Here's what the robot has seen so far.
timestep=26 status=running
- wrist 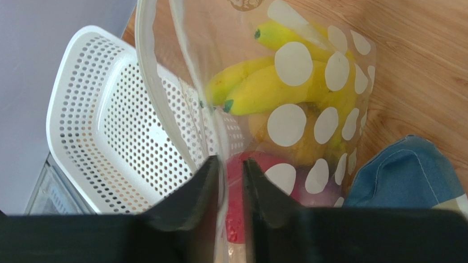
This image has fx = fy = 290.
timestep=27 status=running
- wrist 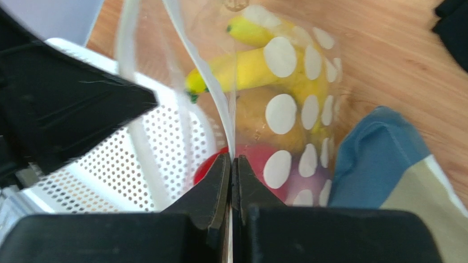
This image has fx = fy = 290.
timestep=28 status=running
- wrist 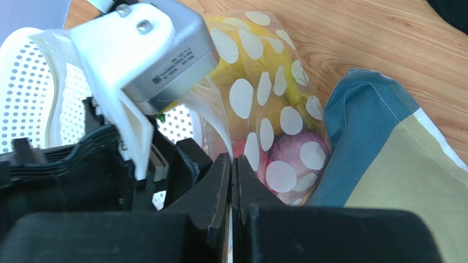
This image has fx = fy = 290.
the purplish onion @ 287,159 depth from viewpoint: 24.6 cm.
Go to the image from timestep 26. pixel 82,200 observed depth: 59.3 cm.
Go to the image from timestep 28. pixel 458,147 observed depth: 29.9 cm.
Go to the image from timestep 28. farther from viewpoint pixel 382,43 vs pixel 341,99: Pixel 382,43.
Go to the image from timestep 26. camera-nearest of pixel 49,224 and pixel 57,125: Pixel 49,224.
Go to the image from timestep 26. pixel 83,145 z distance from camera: 52.6 cm.
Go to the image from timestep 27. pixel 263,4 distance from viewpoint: 38.1 cm.
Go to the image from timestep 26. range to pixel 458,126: 27.9 cm.
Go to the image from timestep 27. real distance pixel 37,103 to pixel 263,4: 32.2 cm.
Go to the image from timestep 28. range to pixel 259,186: 10.0 cm.
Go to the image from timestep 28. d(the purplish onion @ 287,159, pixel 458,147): 19.5 cm.
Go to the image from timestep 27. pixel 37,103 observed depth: 13.3 cm.
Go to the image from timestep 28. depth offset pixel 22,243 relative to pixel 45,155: -11.0 cm.
